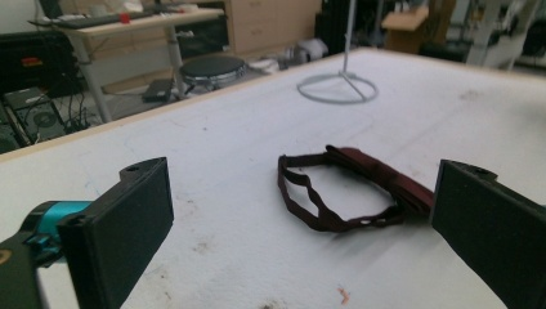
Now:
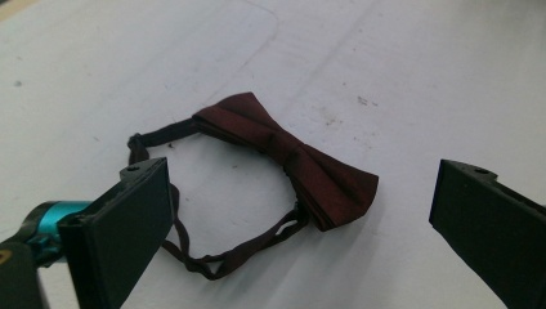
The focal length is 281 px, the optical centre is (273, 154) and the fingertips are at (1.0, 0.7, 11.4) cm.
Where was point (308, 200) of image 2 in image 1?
[405, 201]
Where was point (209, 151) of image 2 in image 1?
[327, 176]
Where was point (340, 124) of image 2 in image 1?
[424, 176]
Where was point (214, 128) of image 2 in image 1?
[340, 155]
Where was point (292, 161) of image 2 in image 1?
[394, 178]
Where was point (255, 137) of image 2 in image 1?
[366, 163]
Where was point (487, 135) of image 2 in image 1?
out of view
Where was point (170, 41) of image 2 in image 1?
[300, 121]
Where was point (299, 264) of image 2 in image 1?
[396, 246]
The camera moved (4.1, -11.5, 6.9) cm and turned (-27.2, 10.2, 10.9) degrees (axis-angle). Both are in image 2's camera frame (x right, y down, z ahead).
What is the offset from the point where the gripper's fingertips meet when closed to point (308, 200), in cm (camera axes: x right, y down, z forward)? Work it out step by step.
Match in image 1: (405, 201)
Lens distortion: small
With the camera's turn undone = (405, 201) rotated by (27.2, -10.2, -10.9) degrees = (346, 45)
Disparity in y = 45 - 200 = -155 px
Pixels from centre = 45 - 154 = -109 px
Depth = (focal length × move down - pixels from centre × move ahead) / disparity = (281 × (-11.5) - (-109) × 6.9) / (-155) = (-3231.5 - (-752.1)) / (-155) = -2479.4 / (-155) = 16.0 cm
Right of the camera = (x - centre x) × depth / focal length = (308 - 273) × 16.0 / 281 = 2.0 cm
Down from the camera = (y - centre y) × depth / focal length = (200 - 154) × 16.0 / 281 = 2.6 cm
From the fingertips = (right, down, depth) - fingertips = (2.0, 2.6, 16.0) - (1.0, 0.7, 11.4) = (1.0, 1.9, 4.6) cm
Is that point where the fingertips would close? no
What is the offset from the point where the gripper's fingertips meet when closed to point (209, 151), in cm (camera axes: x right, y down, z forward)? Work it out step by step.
Match in image 1: (327, 176)
Lens distortion: small
With the camera's turn undone = (327, 176) rotated by (27.2, -10.2, -10.9) degrees = (268, 31)
Disparity in y = 31 - 151 = -120 px
Pixels from centre = 31 - 154 = -123 px
Depth = (focal length × move down - pixels from centre × move ahead) / disparity = (281 × (-11.5) - (-123) × 6.9) / (-120) = (-3231.5 - (-848.7)) / (-120) = -2382.8 / (-120) = 19.9 cm
Right of the camera = (x - centre x) × depth / focal length = (209 - 273) × 19.9 / 281 = -4.5 cm
Down from the camera = (y - centre y) × depth / focal length = (151 - 154) × 19.9 / 281 = -0.2 cm
From the fingertips = (right, down, depth) - fingertips = (-4.5, -0.2, 19.9) - (1.0, 0.7, 11.4) = (-5.5, -0.9, 8.5) cm
Is that point where the fingertips would close? no
